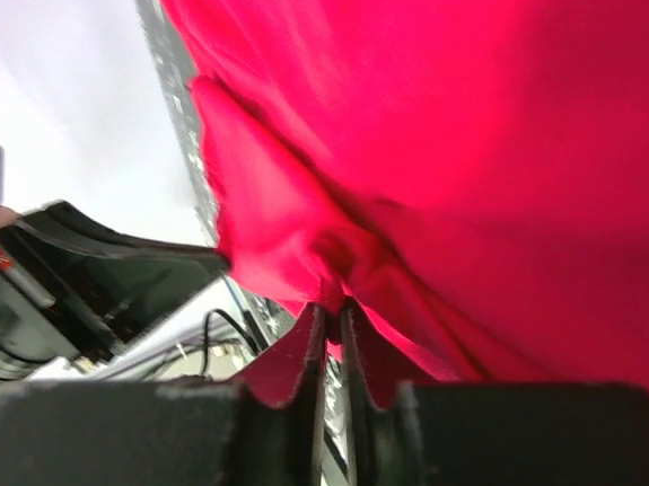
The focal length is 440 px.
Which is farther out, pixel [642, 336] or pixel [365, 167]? pixel [365, 167]
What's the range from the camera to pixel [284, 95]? 16.0 centimetres
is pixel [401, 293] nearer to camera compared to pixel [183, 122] yes
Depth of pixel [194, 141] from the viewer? 45.2 centimetres
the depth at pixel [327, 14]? 12.1 centimetres
